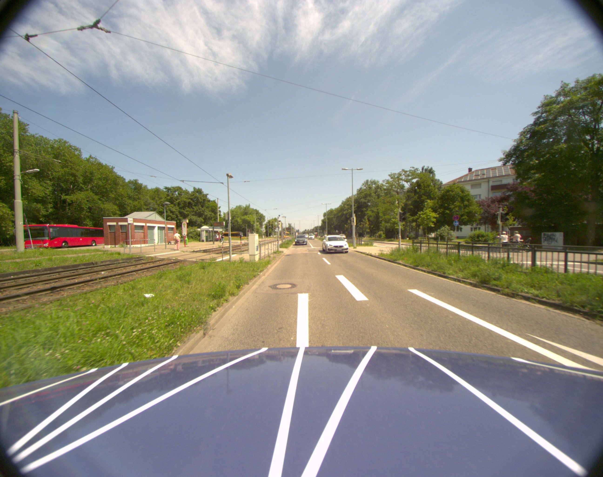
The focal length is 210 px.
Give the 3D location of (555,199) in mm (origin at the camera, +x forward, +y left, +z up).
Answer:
(18168, -21702, 3541)

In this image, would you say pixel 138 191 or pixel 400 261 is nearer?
pixel 400 261

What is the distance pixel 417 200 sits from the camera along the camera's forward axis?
45.0 metres

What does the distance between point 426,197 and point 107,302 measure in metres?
50.3

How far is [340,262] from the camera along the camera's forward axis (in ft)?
36.1

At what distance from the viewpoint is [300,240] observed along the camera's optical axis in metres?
31.1

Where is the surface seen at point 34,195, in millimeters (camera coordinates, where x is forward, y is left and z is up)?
(34250, 43387, 7396)

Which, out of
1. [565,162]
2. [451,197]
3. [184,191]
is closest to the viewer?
[565,162]

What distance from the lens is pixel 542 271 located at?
18.0ft

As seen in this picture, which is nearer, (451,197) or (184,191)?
(451,197)

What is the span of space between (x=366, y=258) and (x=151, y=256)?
1463 cm

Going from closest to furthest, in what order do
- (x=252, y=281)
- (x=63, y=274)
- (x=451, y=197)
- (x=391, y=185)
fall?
(x=252, y=281), (x=63, y=274), (x=451, y=197), (x=391, y=185)

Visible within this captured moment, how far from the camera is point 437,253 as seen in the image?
8.71m

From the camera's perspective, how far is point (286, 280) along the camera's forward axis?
795 centimetres

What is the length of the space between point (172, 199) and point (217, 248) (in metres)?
44.3

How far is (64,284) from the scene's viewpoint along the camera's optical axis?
23.8ft

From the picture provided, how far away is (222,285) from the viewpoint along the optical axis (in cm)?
590

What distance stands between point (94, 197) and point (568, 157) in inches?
2885

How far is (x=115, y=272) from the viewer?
31.4ft

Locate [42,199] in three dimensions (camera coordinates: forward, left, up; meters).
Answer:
(41.28, 50.74, 7.96)

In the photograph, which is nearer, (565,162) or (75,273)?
(75,273)

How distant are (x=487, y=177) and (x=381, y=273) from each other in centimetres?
6094

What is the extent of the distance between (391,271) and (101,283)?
1033 cm
